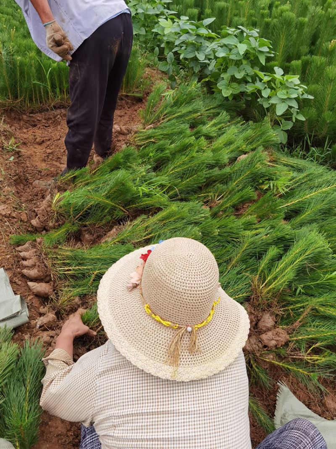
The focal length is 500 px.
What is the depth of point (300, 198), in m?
3.091
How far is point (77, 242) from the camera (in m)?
2.784
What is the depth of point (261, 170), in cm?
321.9
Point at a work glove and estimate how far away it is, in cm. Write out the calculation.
Pixel: (58, 40)
Opposite edges: (48, 22), (69, 60)
Size in pixels = sqrt((69 - 48)**2 + (60 - 22)**2) = 43 px
Physical size ~ 21.6 cm
Distance = focal length * physical size / size in pixels = 500 * 21.6 / 43 = 251.2 cm
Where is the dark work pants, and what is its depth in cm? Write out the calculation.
Pixel: (95, 88)
Opposite edges: (77, 168), (117, 15)
Size in pixels = sqrt((117 - 77)**2 + (168 - 15)**2) = 158 px
Physical size ~ 86.6 cm
Distance = focal length * physical size / size in pixels = 500 * 86.6 / 158 = 274.1 cm
